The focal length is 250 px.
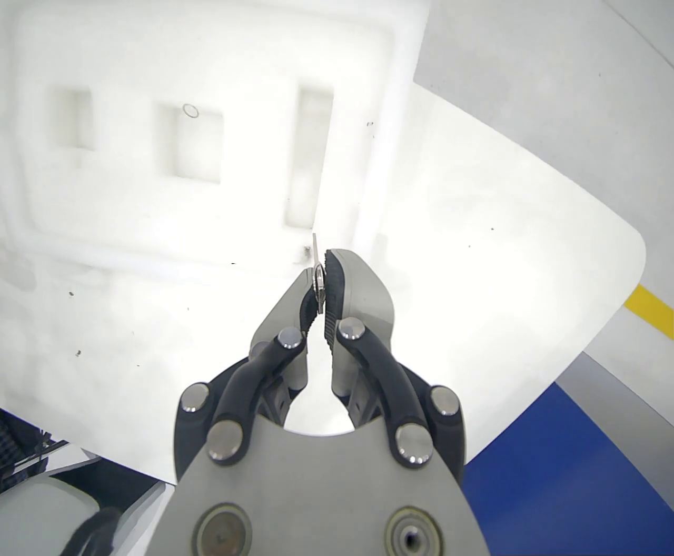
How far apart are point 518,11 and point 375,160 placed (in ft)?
2.87

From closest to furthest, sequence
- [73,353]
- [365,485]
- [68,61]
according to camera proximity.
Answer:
[365,485]
[68,61]
[73,353]

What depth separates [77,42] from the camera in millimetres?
150

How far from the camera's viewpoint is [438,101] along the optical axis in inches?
7.13

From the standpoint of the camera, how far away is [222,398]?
0.07m

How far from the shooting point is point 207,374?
290mm

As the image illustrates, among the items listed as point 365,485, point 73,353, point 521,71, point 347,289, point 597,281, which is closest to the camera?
point 365,485

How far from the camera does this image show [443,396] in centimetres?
7.1

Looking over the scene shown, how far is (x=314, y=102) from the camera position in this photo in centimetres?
16.8

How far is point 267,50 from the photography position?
6.09 inches

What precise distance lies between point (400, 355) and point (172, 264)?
0.24 metres

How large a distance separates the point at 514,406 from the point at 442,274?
21.1cm

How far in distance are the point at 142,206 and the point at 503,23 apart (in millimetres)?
959

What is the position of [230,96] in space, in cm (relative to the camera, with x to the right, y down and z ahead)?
(-6.6, -11.8, 16.7)

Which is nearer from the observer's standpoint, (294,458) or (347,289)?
(294,458)

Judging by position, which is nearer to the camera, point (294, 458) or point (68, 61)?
point (294, 458)

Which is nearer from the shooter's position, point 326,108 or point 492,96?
point 326,108

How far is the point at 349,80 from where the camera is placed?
16.2 cm

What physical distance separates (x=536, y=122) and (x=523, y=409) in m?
0.80

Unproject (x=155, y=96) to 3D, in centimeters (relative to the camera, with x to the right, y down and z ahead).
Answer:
(-12.1, -12.0, 16.7)

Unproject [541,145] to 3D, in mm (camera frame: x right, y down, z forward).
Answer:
(638, -366, 698)

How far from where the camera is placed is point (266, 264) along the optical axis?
8.70 inches

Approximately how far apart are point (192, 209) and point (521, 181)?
0.27 m
